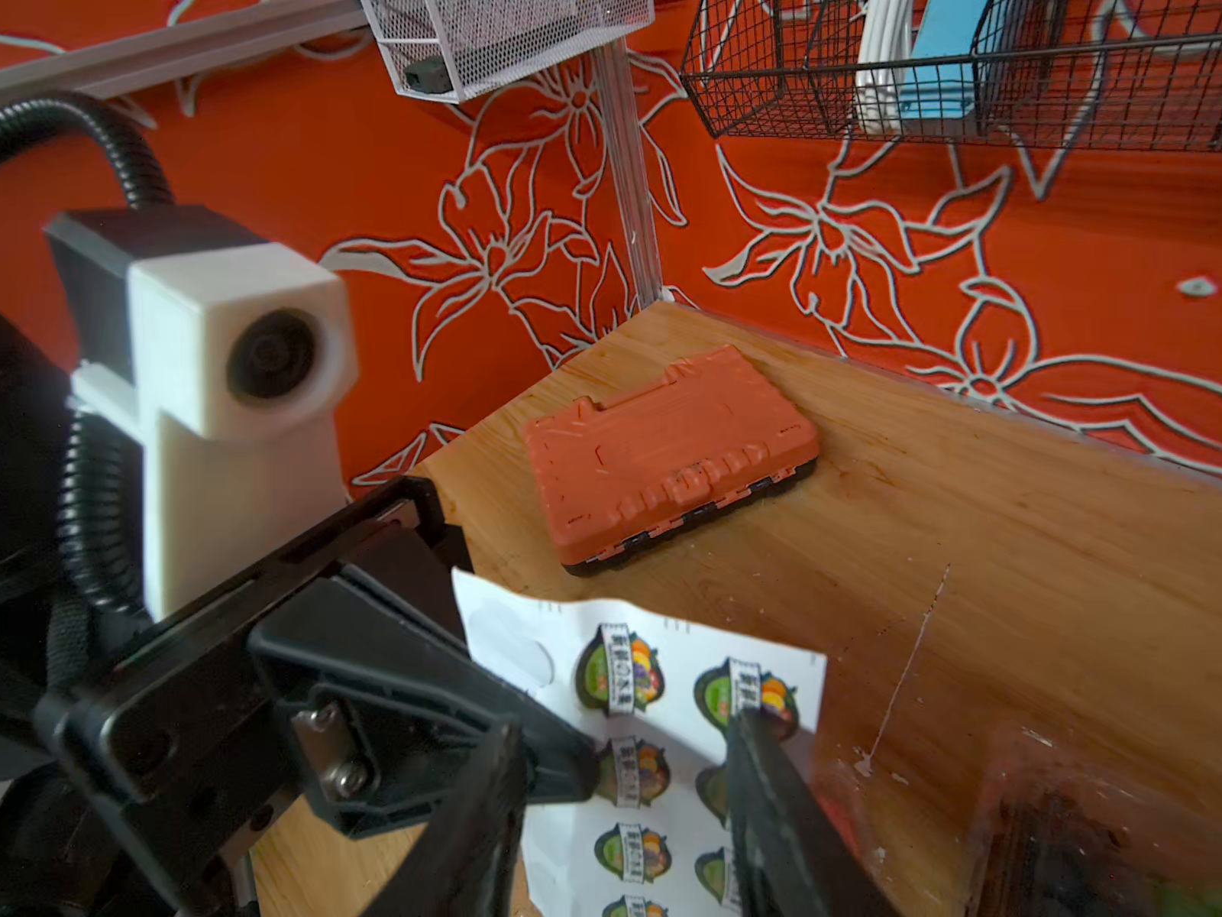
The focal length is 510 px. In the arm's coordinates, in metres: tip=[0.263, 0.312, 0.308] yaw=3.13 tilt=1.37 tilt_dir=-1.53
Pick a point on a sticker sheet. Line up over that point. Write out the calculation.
Sticker sheet: pixel (563, 843)
Going straight down, the gripper lands at: (649, 779)
Gap right in the picture ≈ -0.025 m
Gap up in the picture ≈ -0.003 m
Picture right, in the arm's axes = (cos(yaw), sin(yaw)) = (cos(3.13), sin(3.13)) = (-1.000, 0.012)
Picture up, in the arm's axes = (-sin(yaw), cos(yaw)) = (-0.012, -1.000)
Move = gap right × picture right + gap up × picture up = -0.025 × (-1.000, 0.012) + (-0.003) × (-0.012, -1.000) = (0.025, 0.003) m
Goal = tip + move = (0.263, 0.312) + (0.025, 0.003) = (0.288, 0.315) m
Length of the move = √(0.025² + 0.003²) = 0.025 m
Lined up before the move (within 0.02 m)? 0.025 ≥ 0.02, so no
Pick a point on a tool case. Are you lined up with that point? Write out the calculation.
Tool case: pixel (666, 460)
Going straight down, the gripper lands at: (649, 779)
Gap right in the picture ≈ -0.017 m (measured in the arm's xy plane; from this camera angle, the point appears right of the landing spot)
Gap up in the picture ≈ 0.337 m
Picture right, in the arm's axes = (cos(yaw), sin(yaw)) = (cos(3.13), sin(3.13)) = (-1.000, 0.012)
Picture up, in the arm's axes = (-sin(yaw), cos(yaw)) = (-0.012, -1.000)
Move = gap right × picture right + gap up × picture up = -0.017 × (-1.000, 0.012) + 0.337 × (-0.012, -1.000) = (0.013, -0.337) m
Goal = tip + move = (0.263, 0.312) + (0.013, -0.337) = (0.276, -0.025) m
Length of the move = √(0.013² + (-0.337)²) = 0.337 m
Lined up (within 0.02 m)? 0.337 ≥ 0.02, so no
